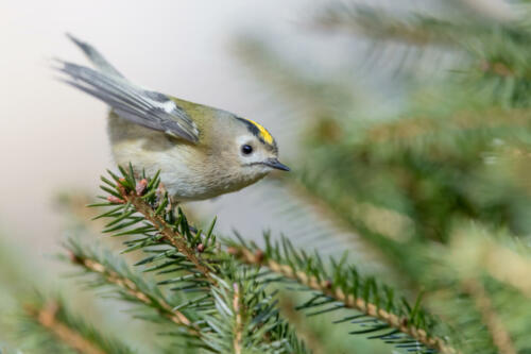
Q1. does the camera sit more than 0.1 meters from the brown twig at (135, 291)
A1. Yes.

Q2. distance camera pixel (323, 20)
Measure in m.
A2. 0.315 meters.

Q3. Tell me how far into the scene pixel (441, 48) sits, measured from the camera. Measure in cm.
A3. 30.6 centimeters.

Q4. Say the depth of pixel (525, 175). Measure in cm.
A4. 23.2 centimeters.

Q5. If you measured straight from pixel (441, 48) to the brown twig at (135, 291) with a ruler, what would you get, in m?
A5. 0.141 meters.

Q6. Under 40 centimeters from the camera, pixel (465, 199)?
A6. Yes.

